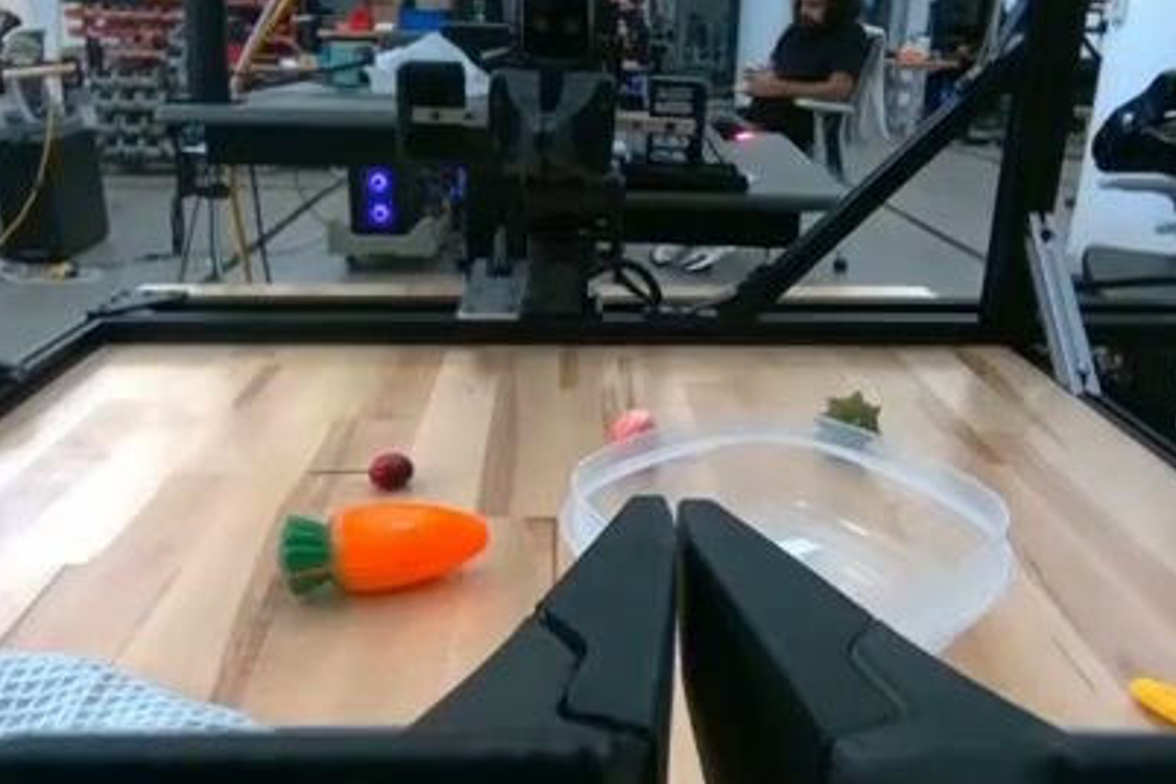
Operator: The orange carrot at pixel (x=393, y=542) width, in cm? Answer in JSON.
Robot: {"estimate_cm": 4.0}
Operator: Please report the distance between the lens and the red strawberry at pixel (x=393, y=469). Give it in cm. Answer in JSON.
Robot: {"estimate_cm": 53.7}
Operator: Give an estimate of the overall length of the orange carrot at pixel (x=393, y=542). Give it in cm. Answer in JSON.
Robot: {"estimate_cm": 9.2}
